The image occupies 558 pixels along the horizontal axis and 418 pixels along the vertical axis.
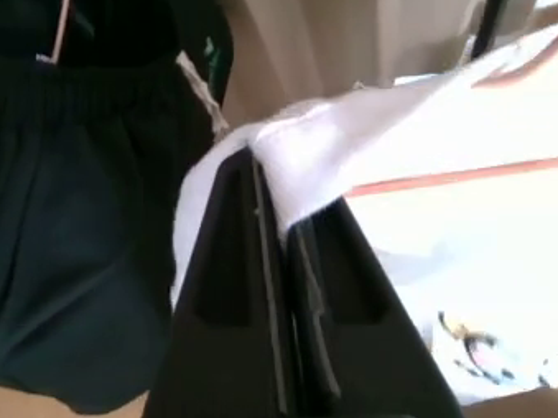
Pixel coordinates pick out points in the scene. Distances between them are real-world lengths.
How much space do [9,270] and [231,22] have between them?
1.907ft

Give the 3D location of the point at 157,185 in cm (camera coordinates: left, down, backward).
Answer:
(9.2, -1.9, -39.7)

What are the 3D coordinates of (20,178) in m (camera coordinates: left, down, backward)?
(0.157, -0.019, -0.310)

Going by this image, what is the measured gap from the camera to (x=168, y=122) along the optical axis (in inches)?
16.03

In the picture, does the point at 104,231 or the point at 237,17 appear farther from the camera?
the point at 237,17

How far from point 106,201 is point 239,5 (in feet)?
1.688

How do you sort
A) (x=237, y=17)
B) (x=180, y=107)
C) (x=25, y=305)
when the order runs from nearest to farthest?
(x=25, y=305)
(x=180, y=107)
(x=237, y=17)

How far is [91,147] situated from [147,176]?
0.193 feet

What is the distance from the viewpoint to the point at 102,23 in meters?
0.399

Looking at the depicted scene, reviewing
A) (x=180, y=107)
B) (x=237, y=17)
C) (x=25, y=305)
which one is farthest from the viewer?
(x=237, y=17)

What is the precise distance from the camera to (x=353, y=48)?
1.048m

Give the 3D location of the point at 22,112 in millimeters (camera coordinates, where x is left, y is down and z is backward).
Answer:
(154, -58, -305)

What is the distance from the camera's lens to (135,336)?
41.8 cm

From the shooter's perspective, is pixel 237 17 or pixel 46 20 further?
pixel 237 17

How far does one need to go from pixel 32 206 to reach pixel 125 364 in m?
0.174

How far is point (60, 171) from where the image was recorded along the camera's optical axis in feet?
1.062

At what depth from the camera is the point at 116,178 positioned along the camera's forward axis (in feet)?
1.154

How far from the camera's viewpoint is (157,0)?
1.233 ft

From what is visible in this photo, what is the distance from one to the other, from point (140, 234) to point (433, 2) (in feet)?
3.078

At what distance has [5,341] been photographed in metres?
0.320

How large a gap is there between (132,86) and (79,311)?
0.156 meters

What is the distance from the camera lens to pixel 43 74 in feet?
0.990
